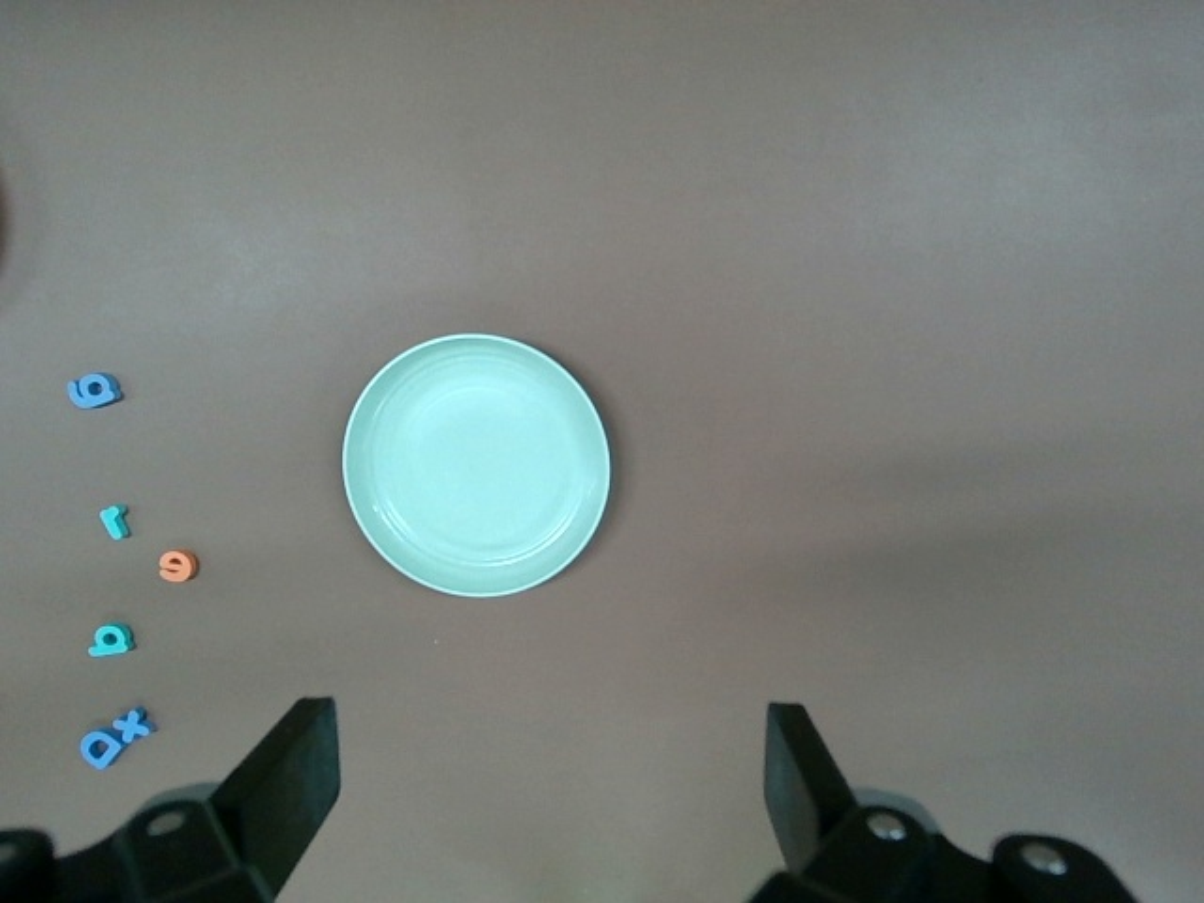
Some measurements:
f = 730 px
For a 8 cm opening, is the blue plate at (475, 446) narrow enough?
no
